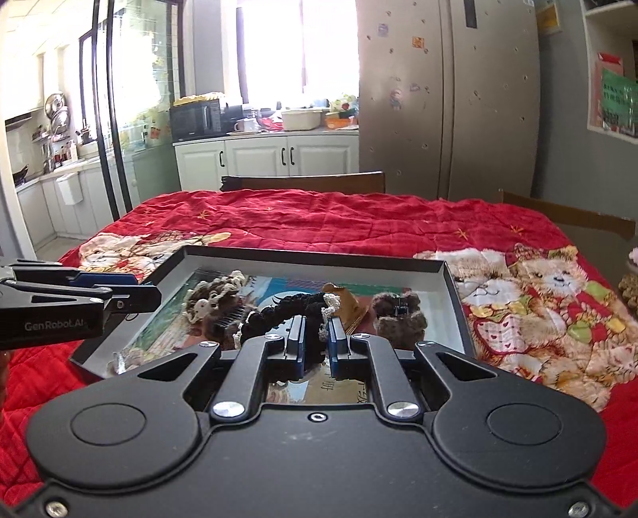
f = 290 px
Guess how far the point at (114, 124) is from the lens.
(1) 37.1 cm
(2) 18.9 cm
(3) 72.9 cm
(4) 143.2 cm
(4) 143.2 cm
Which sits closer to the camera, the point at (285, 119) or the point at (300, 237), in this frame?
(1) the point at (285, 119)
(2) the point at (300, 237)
(2) the point at (300, 237)
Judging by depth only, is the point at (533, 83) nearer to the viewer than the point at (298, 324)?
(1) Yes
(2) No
(2) No
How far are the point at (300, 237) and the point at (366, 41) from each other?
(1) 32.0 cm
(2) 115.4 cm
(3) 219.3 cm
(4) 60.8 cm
(2) 115.4 cm
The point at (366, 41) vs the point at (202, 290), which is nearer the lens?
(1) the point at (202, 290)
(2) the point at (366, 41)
(1) the point at (202, 290)
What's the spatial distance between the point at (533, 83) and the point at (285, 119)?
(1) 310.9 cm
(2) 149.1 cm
(2) 149.1 cm
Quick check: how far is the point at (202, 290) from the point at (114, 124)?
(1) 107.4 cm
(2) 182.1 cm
(2) 182.1 cm
